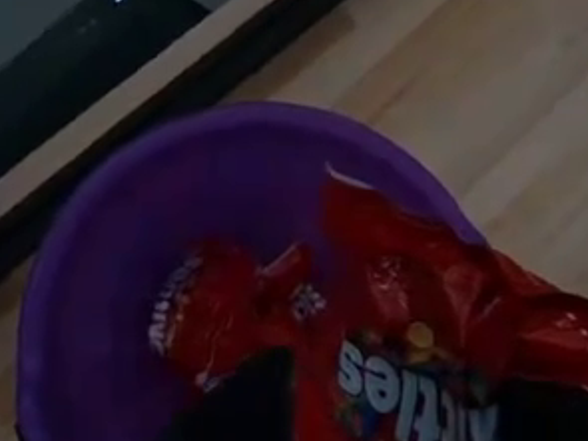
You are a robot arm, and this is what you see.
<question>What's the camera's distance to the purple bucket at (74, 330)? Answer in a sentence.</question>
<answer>I'd say 24 cm.</answer>
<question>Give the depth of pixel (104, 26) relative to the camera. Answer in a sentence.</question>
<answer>Pixel (104, 26) sits about 70 cm away.</answer>
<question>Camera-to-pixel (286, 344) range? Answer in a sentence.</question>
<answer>The depth is 31 cm.</answer>
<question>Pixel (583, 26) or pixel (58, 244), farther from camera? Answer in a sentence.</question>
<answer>Pixel (583, 26) is the farther one.</answer>
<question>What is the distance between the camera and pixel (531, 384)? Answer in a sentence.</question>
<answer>It's about 9 cm away.</answer>
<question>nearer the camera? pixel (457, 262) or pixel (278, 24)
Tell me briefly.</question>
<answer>Pixel (457, 262).</answer>
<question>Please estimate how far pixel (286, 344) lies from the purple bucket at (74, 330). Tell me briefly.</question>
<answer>Best guess: 11 cm.</answer>
